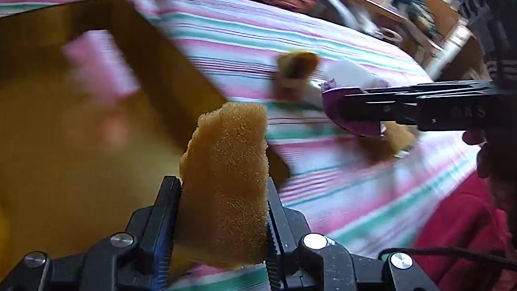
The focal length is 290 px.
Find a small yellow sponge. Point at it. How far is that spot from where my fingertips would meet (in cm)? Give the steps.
Where the fingertips would meet: at (215, 183), depth ≈ 13.1 cm
Small yellow sponge: at (221, 228), depth ≈ 8.8 cm
Ahead = object depth - fingertip depth = 8.8 - 13.1 = -4.3 cm
Right of the fingertips ≈ 0.2 cm
Down from the fingertips ≈ 0.4 cm
Straight-line distance = √(ahead² + right² + down²) = √((-4.3)² + 0.2² + 0.4²) = 4.3 cm
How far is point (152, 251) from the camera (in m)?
0.071
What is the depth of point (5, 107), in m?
0.225
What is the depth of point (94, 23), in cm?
31.6
